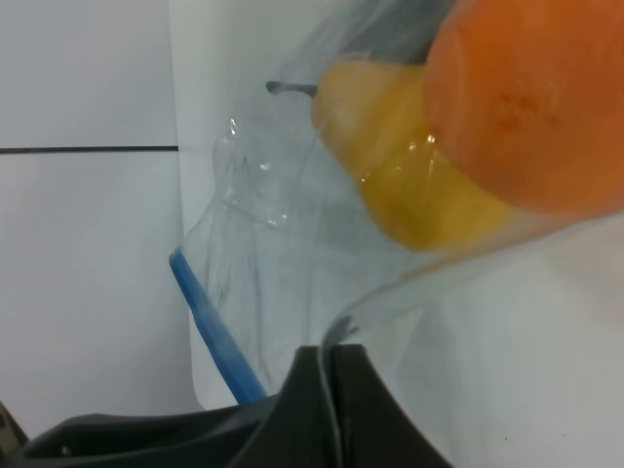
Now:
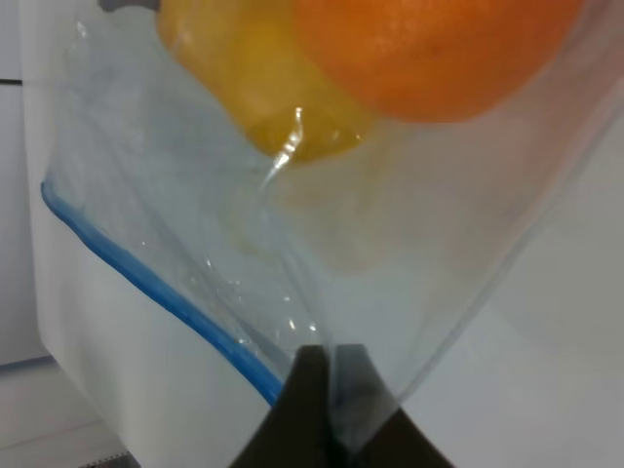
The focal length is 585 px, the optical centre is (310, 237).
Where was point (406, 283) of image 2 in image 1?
out of view
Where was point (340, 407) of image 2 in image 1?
on the gripper
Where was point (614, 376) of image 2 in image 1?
out of view
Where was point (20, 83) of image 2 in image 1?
[176, 149]
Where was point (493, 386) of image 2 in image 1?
out of view
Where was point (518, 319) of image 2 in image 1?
out of view
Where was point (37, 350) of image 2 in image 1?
[190, 405]
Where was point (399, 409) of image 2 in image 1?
on the gripper
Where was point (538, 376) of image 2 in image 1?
out of view
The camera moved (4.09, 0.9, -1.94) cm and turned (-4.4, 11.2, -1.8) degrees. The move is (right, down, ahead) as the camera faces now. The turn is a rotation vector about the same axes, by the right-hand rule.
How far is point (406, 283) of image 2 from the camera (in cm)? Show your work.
Same point in image 1: out of view, so can't triangulate
Depth by eye ≈ 24.5 cm
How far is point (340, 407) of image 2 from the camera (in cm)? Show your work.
Same point in image 1: it moves with the camera, so can't triangulate
Depth by eye ≈ 9.5 cm
